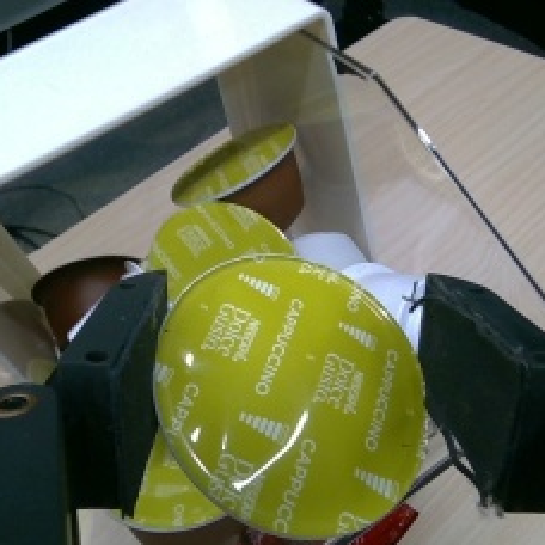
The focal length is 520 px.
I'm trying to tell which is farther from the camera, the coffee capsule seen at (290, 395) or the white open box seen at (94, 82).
white open box
